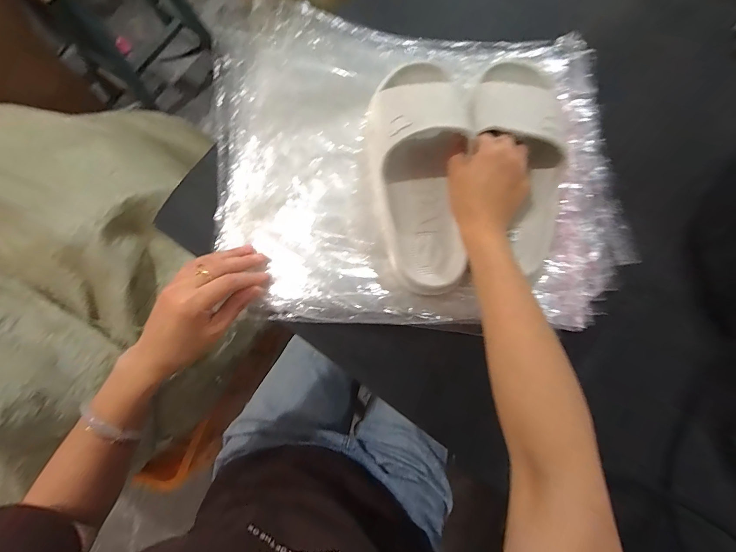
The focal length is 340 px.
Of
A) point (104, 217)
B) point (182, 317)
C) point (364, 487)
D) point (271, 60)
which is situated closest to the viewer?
point (182, 317)

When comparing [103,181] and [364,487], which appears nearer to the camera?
[364,487]

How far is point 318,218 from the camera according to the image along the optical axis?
38.0cm

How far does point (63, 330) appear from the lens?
0.506 meters

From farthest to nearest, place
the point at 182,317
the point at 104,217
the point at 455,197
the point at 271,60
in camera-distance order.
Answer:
1. the point at 104,217
2. the point at 271,60
3. the point at 455,197
4. the point at 182,317

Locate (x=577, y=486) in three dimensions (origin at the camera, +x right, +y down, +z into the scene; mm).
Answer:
(134, 135, 219)

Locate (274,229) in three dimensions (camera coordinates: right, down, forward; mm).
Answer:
(-101, -50, 369)

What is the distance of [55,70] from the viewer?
1211 mm

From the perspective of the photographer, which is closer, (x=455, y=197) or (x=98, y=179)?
(x=455, y=197)

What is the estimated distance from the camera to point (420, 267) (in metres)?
0.355

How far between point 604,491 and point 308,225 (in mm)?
332

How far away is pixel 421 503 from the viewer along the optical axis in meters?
0.495

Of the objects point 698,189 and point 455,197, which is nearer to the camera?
point 455,197

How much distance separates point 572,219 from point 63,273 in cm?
70.9

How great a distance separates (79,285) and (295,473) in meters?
0.428

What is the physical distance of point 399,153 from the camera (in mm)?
388

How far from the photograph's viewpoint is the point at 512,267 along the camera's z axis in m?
0.305

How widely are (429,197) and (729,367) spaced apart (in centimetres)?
36.1

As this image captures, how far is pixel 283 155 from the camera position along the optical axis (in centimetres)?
38.4

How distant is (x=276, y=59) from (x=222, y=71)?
6.1cm

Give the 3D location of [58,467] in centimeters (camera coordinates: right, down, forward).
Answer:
(-29.2, 18.0, 32.3)

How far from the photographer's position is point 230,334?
1.992 ft

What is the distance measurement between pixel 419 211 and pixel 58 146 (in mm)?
614
